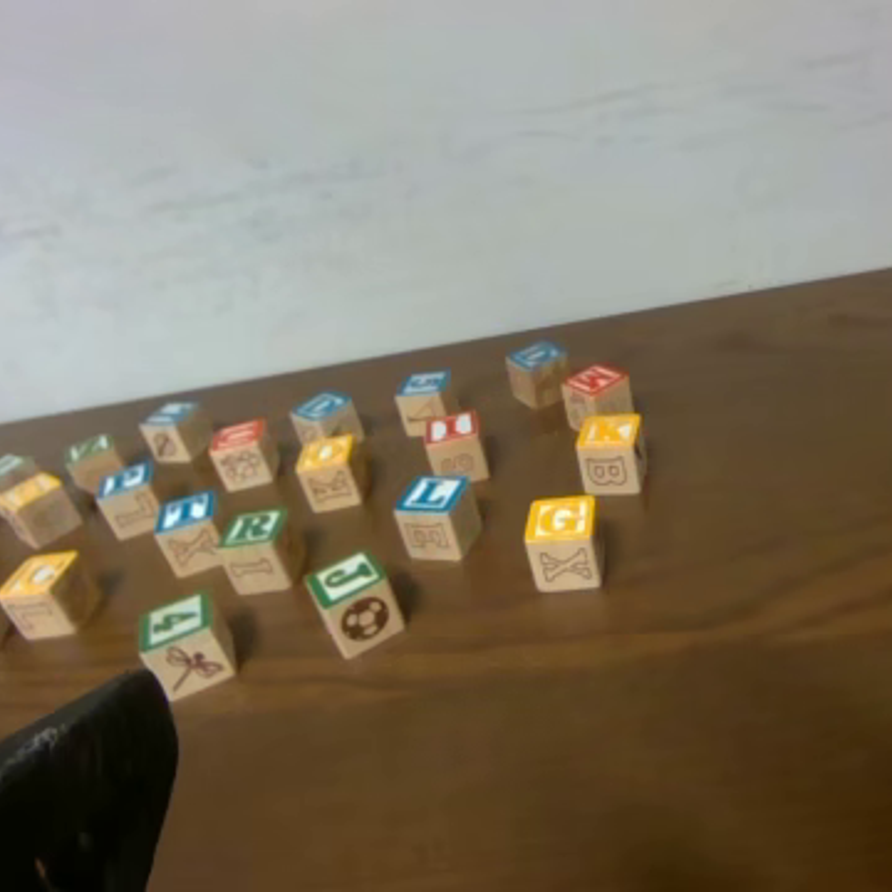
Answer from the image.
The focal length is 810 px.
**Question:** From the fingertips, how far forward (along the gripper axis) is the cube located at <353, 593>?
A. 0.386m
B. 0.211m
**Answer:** B.

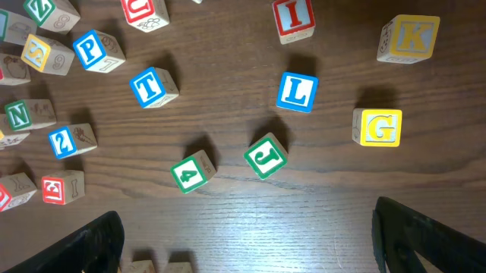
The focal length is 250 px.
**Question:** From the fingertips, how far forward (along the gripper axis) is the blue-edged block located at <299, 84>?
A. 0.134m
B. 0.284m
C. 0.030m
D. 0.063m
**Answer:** A.

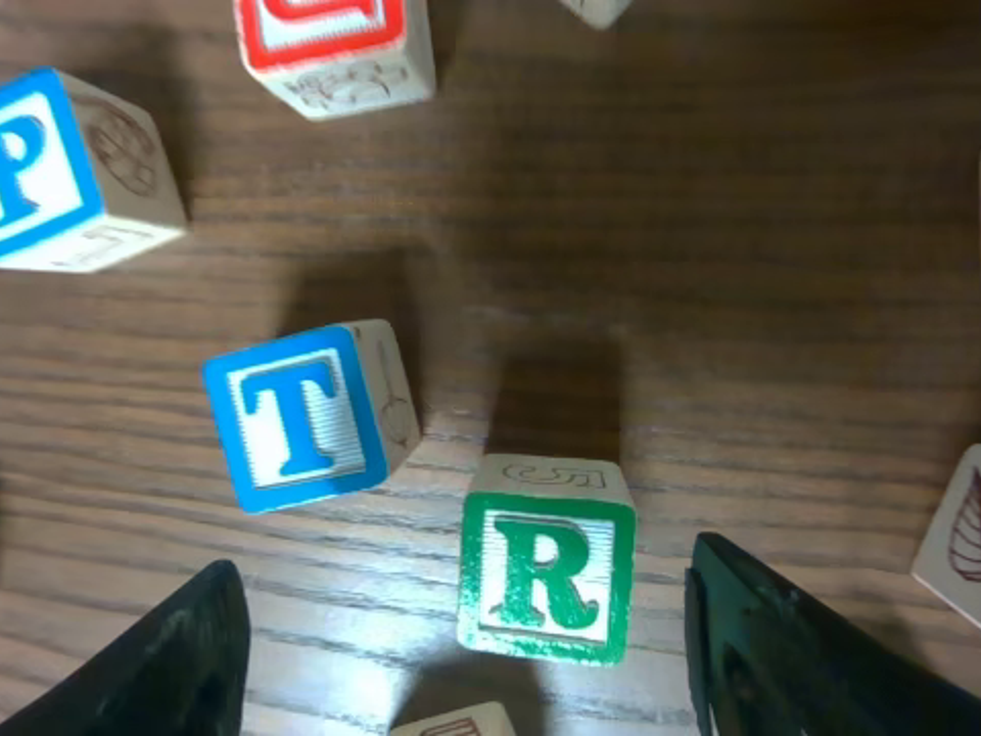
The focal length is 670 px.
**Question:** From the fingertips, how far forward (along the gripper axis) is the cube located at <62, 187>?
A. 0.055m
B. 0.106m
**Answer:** A.

